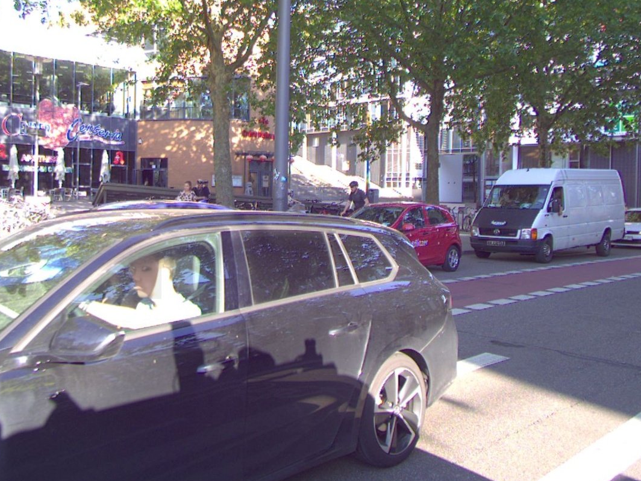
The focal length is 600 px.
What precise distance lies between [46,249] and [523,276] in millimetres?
11307

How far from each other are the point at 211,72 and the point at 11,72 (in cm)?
3492

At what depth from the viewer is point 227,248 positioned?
2891mm

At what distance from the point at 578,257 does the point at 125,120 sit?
35.0 metres

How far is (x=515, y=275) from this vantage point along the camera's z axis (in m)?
12.9

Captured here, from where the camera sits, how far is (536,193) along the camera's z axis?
1870 centimetres

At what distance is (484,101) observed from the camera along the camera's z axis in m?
36.0

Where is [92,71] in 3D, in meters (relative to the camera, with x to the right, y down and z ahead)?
(-16.77, -11.95, 41.39)

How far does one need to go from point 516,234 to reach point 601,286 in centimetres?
497

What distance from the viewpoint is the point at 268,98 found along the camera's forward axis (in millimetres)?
17891

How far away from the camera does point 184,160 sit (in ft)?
144

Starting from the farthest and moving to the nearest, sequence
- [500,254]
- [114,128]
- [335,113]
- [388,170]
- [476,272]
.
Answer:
[388,170] > [114,128] > [335,113] > [500,254] > [476,272]

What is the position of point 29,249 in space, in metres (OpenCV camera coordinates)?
(-1.36, 0.05, 2.64)

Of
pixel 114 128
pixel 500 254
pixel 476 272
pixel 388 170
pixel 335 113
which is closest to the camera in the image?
pixel 476 272

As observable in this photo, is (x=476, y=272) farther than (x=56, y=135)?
No

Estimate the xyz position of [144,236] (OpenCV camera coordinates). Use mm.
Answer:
(-781, -14, 2567)

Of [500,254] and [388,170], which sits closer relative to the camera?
[500,254]

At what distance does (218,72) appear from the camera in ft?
59.3

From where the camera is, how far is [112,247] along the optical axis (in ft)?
8.07

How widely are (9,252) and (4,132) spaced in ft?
132

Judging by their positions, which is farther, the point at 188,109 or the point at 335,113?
the point at 188,109

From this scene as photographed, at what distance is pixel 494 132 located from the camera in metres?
39.9

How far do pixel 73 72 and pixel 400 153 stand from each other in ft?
144
